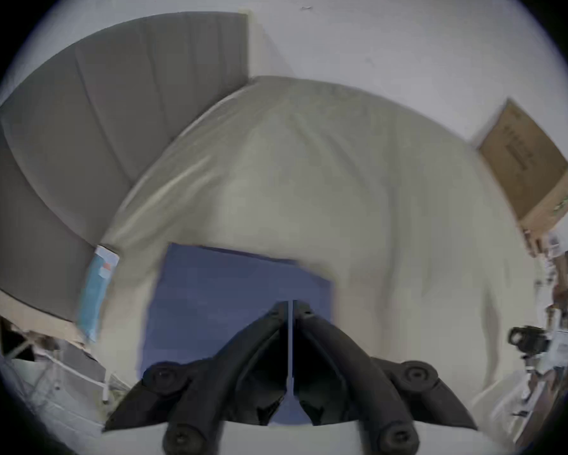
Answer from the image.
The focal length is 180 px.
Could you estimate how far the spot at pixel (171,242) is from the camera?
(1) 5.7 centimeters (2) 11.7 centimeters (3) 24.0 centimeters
3
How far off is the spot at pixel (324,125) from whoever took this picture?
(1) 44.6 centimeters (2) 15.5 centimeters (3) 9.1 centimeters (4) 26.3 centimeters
1
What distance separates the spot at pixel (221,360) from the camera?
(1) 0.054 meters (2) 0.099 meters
1
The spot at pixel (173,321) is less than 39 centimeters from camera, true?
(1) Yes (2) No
1
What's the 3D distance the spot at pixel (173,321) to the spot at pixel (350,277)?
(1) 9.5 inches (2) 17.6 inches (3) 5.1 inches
1
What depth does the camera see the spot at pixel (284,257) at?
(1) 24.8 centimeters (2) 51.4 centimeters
1
